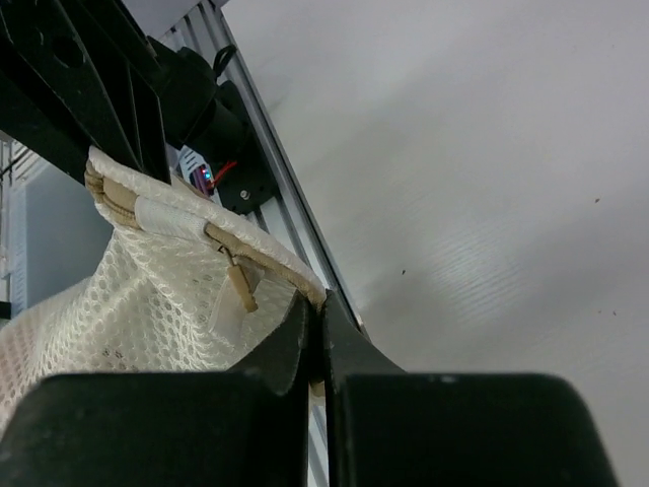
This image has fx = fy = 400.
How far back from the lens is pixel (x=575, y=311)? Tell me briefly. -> 11 inches, roughly.
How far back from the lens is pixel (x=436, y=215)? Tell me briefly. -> 14 inches, roughly.
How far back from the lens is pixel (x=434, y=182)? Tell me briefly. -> 14 inches, roughly.
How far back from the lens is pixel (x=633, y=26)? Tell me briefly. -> 12 inches, roughly.
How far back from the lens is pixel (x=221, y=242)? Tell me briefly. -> 5 inches, roughly.
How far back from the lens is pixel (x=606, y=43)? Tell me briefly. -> 13 inches, roughly.
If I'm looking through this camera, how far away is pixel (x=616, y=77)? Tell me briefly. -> 12 inches or so.
